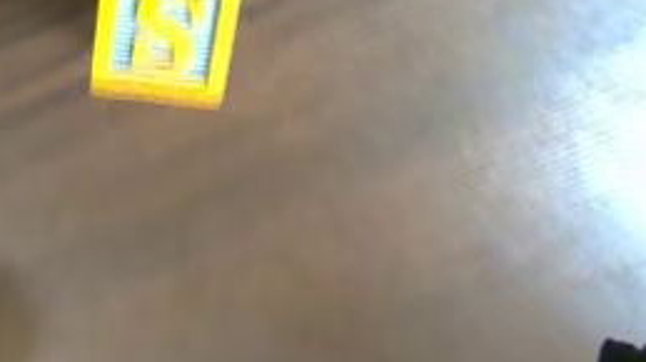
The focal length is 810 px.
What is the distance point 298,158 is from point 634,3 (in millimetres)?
97

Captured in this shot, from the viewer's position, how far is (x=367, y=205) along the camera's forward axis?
9.67 inches

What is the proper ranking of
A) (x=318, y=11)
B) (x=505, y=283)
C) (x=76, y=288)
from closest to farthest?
(x=318, y=11) < (x=76, y=288) < (x=505, y=283)

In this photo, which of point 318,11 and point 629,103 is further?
point 629,103

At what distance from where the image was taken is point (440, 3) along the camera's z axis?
223mm

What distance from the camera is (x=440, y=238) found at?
255 mm

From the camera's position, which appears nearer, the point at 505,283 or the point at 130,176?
the point at 130,176

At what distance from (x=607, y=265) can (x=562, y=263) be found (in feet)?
0.045

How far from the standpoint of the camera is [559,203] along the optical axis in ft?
0.845

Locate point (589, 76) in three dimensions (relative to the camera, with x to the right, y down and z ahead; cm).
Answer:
(7.0, -2.9, 24.1)

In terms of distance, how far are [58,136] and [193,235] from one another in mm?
50

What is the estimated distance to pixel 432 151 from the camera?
0.242m

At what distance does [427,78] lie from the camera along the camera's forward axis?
0.761 ft

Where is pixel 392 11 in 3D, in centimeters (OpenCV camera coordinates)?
(1.8, -4.5, 22.1)

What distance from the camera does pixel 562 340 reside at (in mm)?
280

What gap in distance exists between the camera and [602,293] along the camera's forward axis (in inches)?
10.82

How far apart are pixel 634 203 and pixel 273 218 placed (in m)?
0.105

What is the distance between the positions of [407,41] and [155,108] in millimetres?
70

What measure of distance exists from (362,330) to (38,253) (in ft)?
0.336

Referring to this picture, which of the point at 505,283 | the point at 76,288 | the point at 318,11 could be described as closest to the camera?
the point at 318,11

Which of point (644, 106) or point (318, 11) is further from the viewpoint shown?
point (644, 106)

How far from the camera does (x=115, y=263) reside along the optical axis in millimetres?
238

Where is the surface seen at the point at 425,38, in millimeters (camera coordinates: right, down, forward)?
(26, -38, 227)
